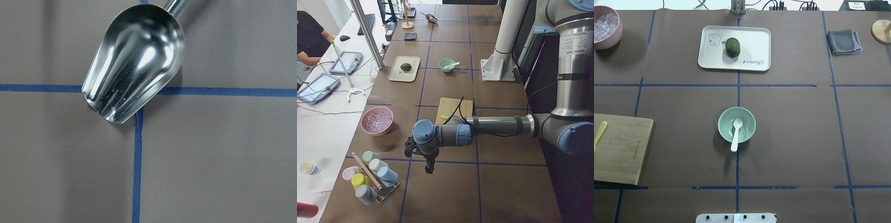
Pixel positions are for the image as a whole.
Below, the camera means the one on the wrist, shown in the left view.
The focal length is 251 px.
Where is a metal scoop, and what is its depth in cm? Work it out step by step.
Location: (134, 61)
Edge pixels: (104, 35), (178, 69)
Apparent size = sqrt((178 - 104)**2 + (69 - 35)**2) = 81 px
True size ~ 9.7 cm
Distance from the camera = focal length * true size / apparent size = 251 * 9.7 / 81 = 30.1 cm
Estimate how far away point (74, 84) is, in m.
0.342
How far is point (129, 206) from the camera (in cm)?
33.4
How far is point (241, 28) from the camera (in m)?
0.317
